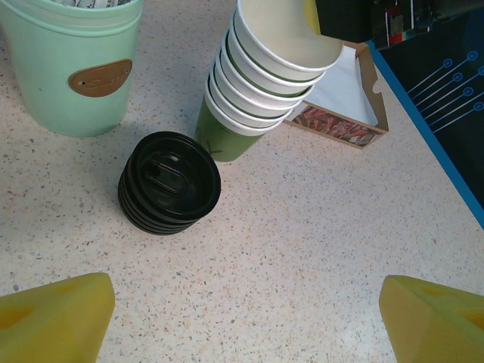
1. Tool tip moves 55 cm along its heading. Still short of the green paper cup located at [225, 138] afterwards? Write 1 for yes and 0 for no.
0
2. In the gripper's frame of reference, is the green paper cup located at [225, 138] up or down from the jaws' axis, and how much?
2.7 cm down
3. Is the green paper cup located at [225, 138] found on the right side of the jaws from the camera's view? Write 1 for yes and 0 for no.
0
